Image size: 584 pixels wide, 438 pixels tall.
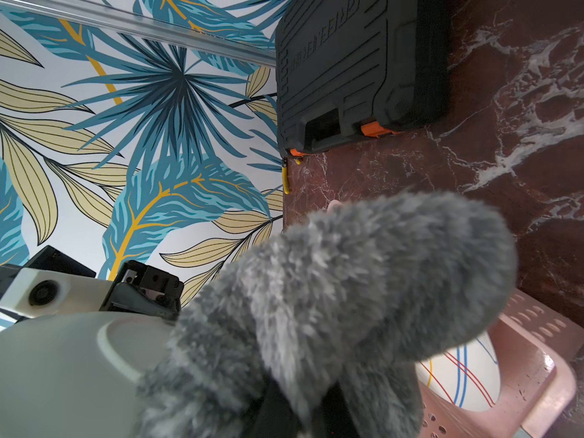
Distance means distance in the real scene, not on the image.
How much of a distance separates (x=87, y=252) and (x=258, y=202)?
44.7cm

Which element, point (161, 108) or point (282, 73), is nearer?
point (282, 73)

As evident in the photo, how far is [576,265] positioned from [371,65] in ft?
0.919

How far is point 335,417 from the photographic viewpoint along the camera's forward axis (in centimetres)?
6.1

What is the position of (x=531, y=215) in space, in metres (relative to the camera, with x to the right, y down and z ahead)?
(0.234, -0.003, 0.229)

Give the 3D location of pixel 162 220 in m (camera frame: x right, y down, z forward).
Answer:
(-0.348, 0.003, 0.684)

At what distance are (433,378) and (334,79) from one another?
16.43 inches

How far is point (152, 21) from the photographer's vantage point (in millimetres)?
599

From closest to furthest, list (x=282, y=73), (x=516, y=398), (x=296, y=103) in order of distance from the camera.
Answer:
(x=516, y=398) → (x=296, y=103) → (x=282, y=73)

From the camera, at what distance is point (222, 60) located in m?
0.701

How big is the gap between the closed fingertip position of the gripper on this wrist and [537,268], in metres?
0.268

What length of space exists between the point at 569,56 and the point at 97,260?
0.867 m

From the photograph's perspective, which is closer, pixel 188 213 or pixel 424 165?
pixel 424 165

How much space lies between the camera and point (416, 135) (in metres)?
0.334

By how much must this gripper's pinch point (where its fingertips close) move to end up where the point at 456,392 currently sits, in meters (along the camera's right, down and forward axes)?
(0.187, 0.139, 0.185)

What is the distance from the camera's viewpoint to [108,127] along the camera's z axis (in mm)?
606

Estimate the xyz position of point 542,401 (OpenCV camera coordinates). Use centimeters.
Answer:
(17.8, 12.1, 16.9)

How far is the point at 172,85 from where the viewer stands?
2.144ft

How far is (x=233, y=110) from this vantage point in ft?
2.398

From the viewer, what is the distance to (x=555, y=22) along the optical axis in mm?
205

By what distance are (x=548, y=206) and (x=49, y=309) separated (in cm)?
44.9

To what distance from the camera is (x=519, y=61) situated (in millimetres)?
229

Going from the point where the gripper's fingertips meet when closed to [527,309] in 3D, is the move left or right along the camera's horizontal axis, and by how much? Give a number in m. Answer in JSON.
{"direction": "right", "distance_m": 0.204}

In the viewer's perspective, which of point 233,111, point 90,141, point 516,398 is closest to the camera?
point 516,398

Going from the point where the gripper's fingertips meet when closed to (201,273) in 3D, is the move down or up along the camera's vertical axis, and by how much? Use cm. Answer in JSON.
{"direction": "down", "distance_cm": 10.2}

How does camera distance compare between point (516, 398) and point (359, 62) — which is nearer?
point (516, 398)

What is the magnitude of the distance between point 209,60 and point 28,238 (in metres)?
0.584
